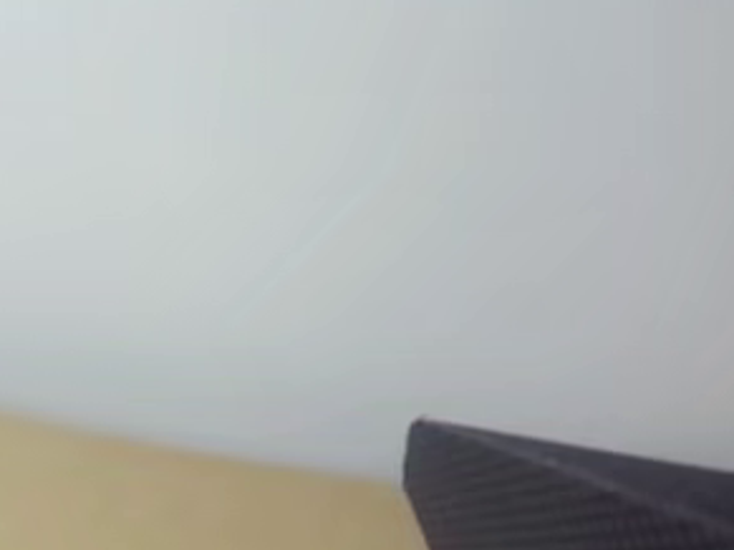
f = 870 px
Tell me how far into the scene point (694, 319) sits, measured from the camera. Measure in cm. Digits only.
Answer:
76.8
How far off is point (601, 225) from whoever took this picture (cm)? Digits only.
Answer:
72.7
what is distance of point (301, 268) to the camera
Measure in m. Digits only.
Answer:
0.680
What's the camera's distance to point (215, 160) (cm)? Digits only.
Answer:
65.0
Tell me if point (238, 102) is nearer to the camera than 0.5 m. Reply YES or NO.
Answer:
NO
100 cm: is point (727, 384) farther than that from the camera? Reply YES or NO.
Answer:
NO
